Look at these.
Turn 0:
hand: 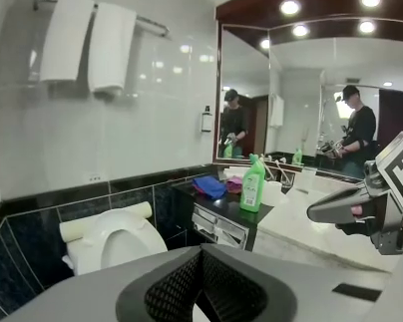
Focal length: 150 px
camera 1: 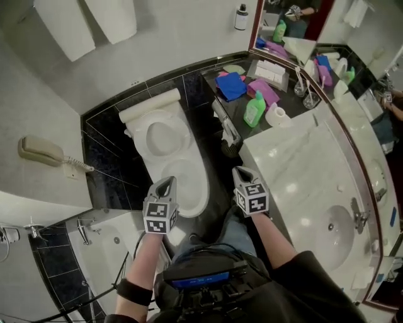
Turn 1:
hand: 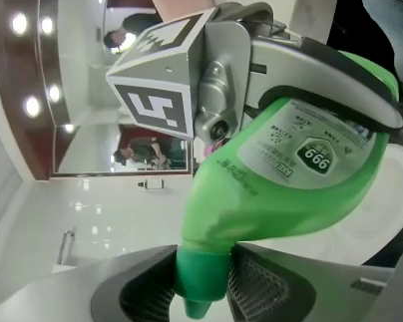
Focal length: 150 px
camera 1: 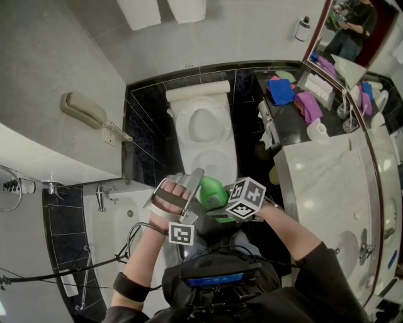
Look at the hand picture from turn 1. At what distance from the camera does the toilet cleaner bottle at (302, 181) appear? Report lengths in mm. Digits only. 77
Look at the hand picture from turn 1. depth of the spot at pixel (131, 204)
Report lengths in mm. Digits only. 829
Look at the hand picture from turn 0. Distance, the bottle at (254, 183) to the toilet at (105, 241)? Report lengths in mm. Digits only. 584
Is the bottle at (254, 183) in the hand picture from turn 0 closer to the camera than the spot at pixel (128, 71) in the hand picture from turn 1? no
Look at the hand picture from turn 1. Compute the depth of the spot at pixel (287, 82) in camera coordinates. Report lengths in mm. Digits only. 98
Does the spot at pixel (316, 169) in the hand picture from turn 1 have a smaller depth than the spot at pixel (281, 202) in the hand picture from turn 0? yes
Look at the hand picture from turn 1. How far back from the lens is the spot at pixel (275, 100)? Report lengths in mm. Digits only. 109
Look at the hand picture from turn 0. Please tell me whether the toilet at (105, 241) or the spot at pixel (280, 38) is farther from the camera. spot at pixel (280, 38)
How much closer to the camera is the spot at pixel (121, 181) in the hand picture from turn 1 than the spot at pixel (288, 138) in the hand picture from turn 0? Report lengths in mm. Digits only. 1235
